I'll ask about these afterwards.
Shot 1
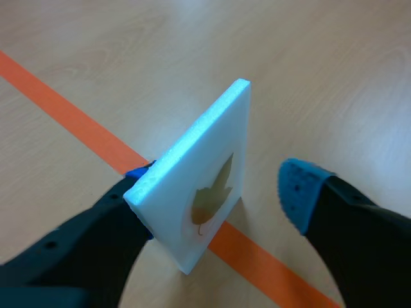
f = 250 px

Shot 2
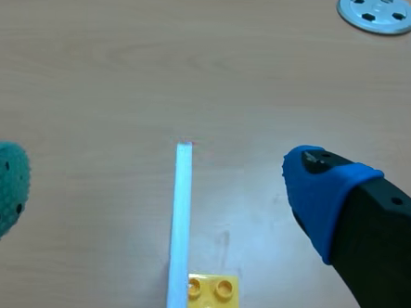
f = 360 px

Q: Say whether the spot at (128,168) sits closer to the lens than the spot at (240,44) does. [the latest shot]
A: Yes.
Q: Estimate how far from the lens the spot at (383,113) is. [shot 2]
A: Roughly 0.303 metres from the viewpoint.
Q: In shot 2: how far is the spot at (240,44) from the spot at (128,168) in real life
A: I'd say 0.169 metres.
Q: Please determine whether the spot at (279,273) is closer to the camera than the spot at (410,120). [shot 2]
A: Yes.
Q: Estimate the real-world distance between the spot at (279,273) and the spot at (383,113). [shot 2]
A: approx 0.169 metres
